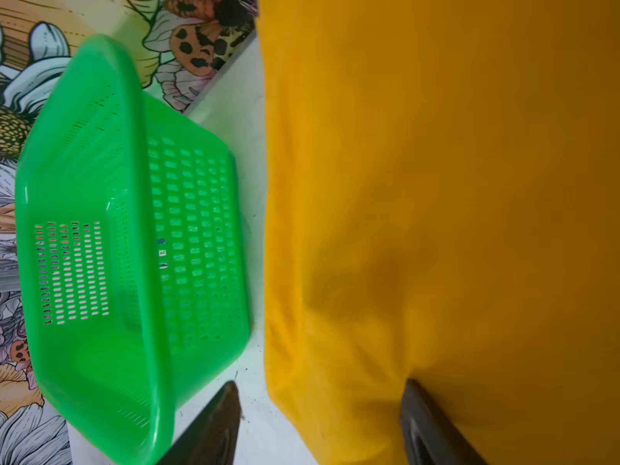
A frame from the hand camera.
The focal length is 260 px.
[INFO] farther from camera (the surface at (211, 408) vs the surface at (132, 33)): The surface at (132, 33).
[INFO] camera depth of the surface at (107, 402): 0.23 metres.
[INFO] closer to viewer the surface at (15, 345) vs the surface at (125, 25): The surface at (125, 25).
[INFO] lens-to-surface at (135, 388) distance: 0.24 metres.
